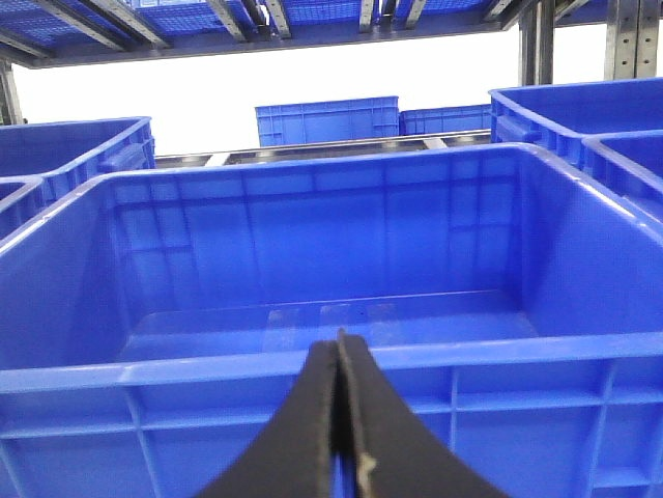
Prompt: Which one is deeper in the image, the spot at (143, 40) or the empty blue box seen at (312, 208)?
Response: Seen from the camera, of the empty blue box seen at (312, 208) and the spot at (143, 40) the further one is the spot at (143, 40).

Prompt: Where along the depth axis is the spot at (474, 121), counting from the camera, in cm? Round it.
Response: From the lens, the spot at (474, 121) is about 191 centimetres away.

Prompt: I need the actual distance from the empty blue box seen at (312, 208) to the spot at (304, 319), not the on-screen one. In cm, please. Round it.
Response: Measured point to point, the empty blue box seen at (312, 208) and the spot at (304, 319) are 12 centimetres apart.

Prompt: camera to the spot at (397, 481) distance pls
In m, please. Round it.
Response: Relative to the camera, the spot at (397, 481) sits at a depth of 0.06 metres.

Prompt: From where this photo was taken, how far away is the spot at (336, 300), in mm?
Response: Relative to the camera, the spot at (336, 300) sits at a depth of 556 millimetres.

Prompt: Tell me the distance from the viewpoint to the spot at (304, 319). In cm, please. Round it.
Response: Along the camera's viewing axis, the spot at (304, 319) is 53 centimetres out.

